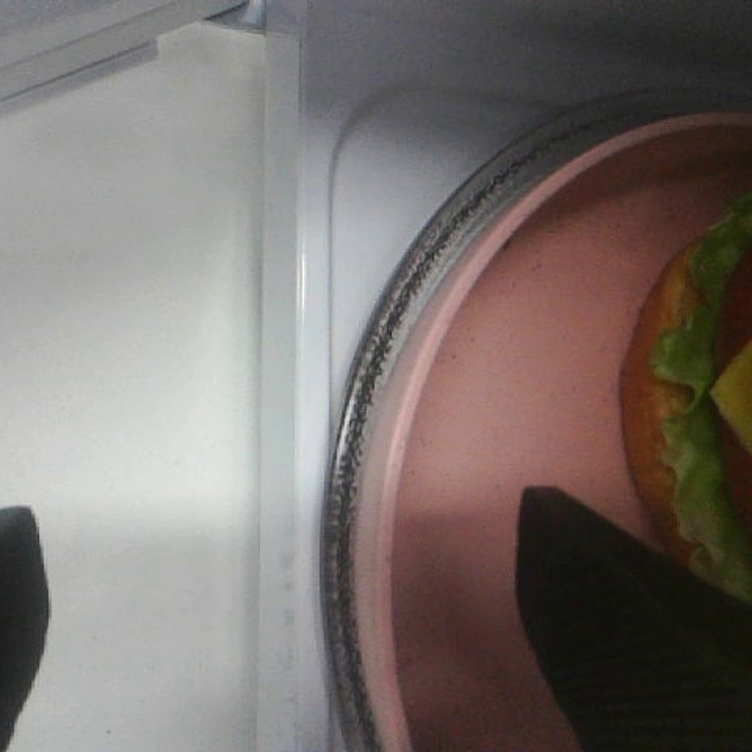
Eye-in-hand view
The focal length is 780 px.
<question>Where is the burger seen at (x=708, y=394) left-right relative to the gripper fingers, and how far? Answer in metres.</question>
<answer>0.091 to the right</answer>
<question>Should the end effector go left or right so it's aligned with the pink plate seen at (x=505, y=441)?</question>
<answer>right</answer>
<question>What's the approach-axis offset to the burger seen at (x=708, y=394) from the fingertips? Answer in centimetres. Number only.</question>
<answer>4.5</answer>
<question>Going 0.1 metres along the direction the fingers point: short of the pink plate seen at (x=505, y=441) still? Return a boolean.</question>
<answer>False</answer>
